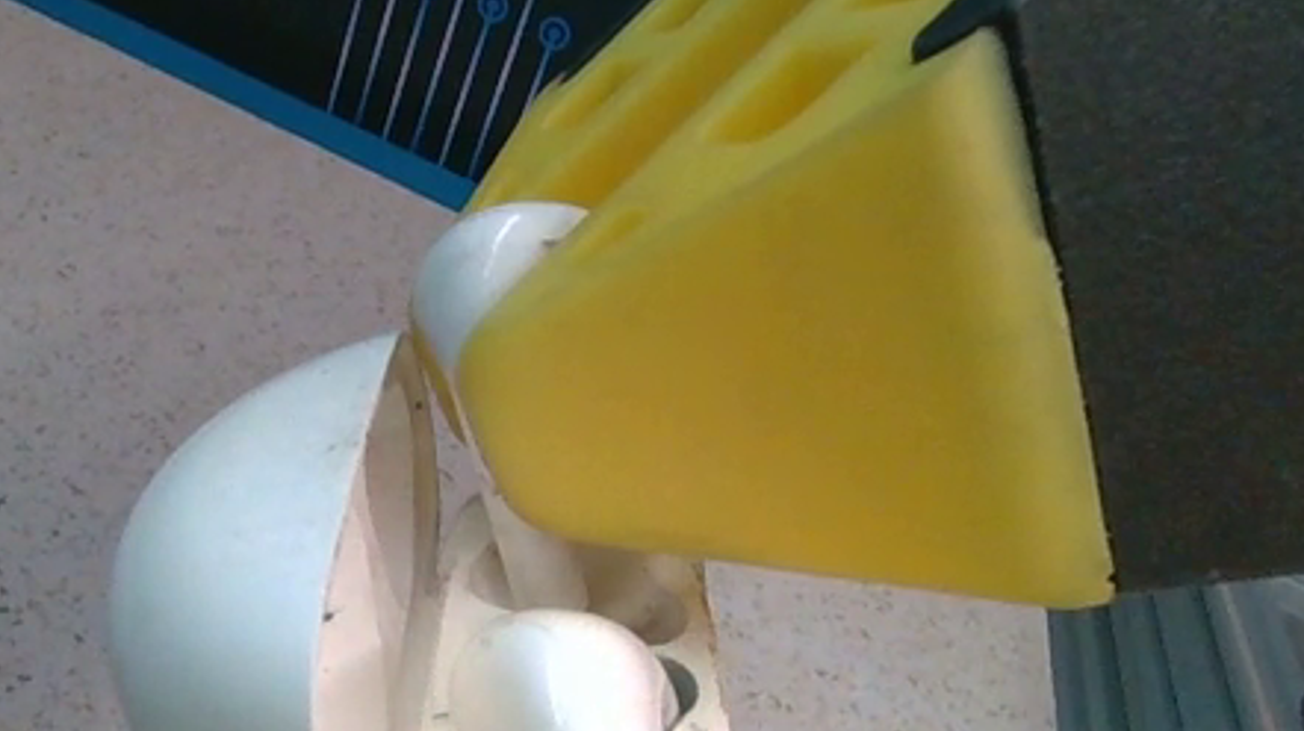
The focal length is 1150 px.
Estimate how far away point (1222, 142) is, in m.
0.063
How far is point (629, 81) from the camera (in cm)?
10.2
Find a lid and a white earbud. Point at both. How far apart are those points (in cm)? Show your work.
Lid: at (275, 561), depth: about 6.1 cm
White earbud: at (564, 705), depth: about 6.3 cm
Offset in the image plane: about 1.7 cm
Depth offset = 6.3 - 6.1 = 0.2 cm
Distance = sqrt(offset in the image plane^2 + depth offset^2) = sqrt(1.7^2 + 0.2^2) = 1.7 cm
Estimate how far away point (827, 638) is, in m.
0.429
